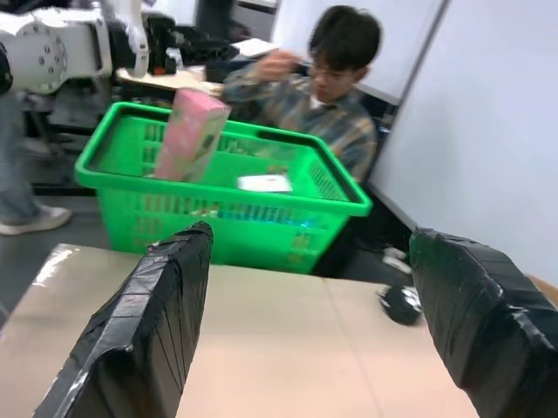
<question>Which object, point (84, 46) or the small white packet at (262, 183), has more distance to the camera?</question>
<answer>The small white packet at (262, 183).</answer>
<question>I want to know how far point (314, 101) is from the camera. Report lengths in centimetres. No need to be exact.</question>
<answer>102 centimetres.</answer>
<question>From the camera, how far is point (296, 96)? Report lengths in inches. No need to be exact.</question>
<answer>41 inches.</answer>
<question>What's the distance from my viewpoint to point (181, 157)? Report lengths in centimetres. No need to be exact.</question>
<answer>50 centimetres.</answer>
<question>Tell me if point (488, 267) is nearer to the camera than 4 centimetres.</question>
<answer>Nope.</answer>
